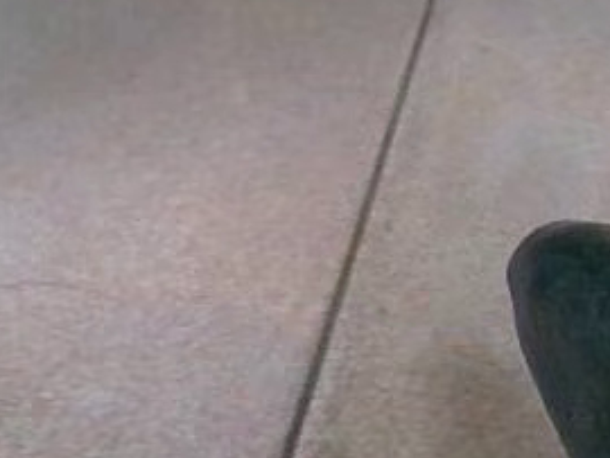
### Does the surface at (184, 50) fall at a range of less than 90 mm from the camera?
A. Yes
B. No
B

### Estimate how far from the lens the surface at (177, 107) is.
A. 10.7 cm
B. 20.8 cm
B

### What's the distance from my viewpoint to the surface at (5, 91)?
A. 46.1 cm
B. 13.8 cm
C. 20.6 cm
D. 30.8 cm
C

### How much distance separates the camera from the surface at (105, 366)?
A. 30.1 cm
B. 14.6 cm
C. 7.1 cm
B

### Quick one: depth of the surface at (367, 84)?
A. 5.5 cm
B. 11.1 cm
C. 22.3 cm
C

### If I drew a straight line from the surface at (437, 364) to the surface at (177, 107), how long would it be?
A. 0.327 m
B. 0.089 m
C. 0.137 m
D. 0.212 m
B

